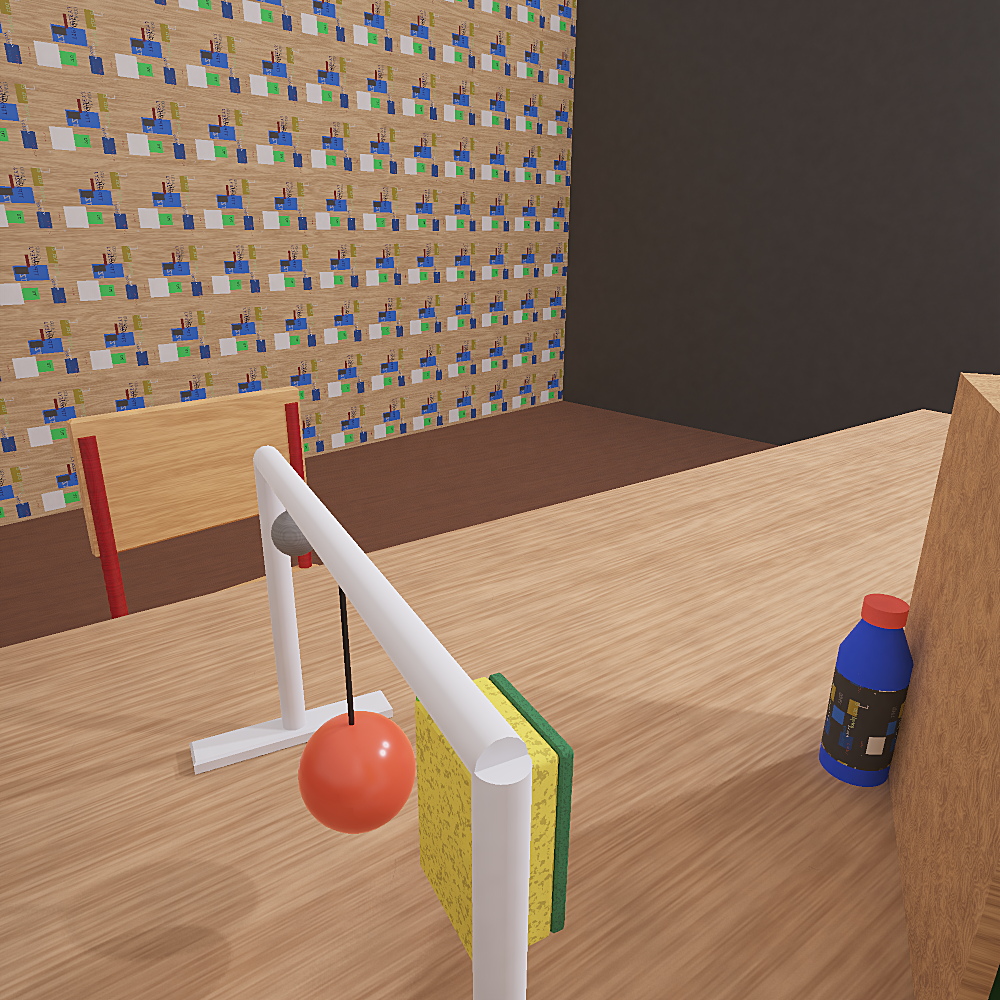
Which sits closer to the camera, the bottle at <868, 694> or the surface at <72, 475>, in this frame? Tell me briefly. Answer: The bottle at <868, 694> sits closer.
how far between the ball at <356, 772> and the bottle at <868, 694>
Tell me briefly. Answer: They're about 37.4 cm apart.
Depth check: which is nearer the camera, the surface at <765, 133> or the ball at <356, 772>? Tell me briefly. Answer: The ball at <356, 772> is nearer the lens.
